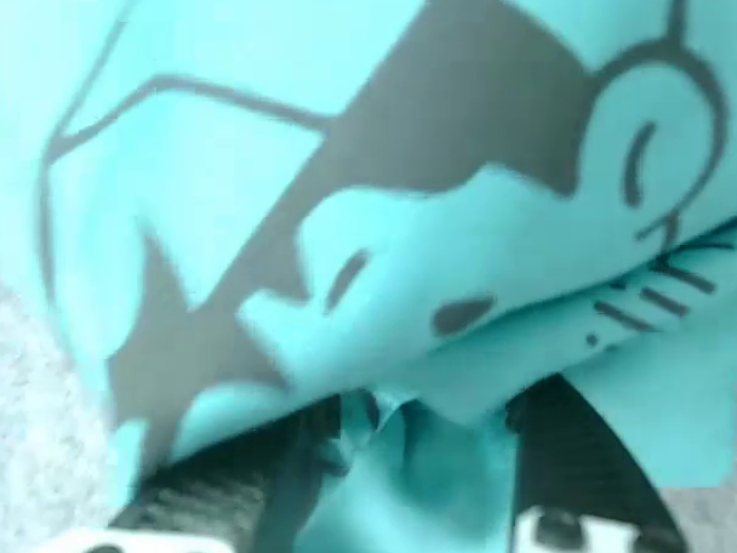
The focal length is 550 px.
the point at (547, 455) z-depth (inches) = 3.7
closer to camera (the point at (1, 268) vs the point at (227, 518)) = point at (227, 518)
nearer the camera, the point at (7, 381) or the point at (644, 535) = point at (644, 535)
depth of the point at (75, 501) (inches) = 8.2
